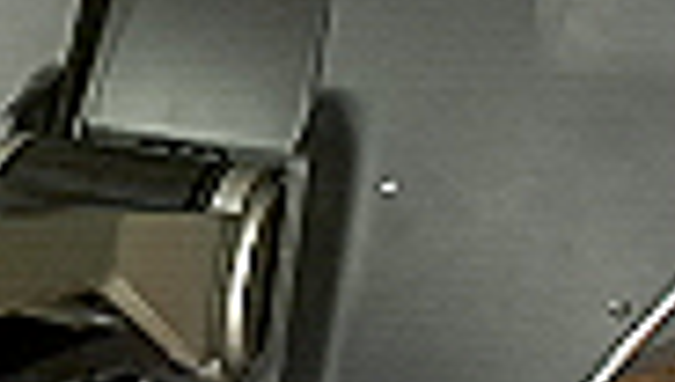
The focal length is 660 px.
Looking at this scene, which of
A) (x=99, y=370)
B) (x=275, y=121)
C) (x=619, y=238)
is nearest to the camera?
(x=99, y=370)

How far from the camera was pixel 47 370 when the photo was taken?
0.781 ft

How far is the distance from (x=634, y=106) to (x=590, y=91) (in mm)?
24

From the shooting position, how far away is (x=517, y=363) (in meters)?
0.391

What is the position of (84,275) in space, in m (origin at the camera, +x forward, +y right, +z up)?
(0.247, -0.097, -0.032)

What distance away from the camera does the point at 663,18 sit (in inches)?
15.66

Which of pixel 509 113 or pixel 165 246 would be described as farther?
pixel 509 113

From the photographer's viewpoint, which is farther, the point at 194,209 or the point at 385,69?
the point at 385,69

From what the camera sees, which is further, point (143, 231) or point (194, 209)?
point (194, 209)

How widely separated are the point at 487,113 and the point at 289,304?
0.163 metres

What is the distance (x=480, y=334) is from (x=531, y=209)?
0.077 meters

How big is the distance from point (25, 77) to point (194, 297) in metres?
0.256

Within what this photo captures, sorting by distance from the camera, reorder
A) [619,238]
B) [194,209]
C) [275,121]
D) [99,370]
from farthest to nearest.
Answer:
[275,121], [619,238], [194,209], [99,370]

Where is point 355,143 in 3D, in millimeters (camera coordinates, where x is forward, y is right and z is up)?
(411, 10, 30)

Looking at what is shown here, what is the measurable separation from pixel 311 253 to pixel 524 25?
0.187m

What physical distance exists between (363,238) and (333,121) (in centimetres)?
7.5

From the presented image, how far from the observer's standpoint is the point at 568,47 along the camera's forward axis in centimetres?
40.4

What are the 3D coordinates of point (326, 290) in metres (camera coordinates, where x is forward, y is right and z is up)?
(0.401, -0.008, -0.058)

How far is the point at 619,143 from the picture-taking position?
396 mm

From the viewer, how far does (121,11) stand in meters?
0.491

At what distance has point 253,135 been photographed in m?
0.450

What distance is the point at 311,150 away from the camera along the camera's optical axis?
414 mm

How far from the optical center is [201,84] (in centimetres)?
46.7
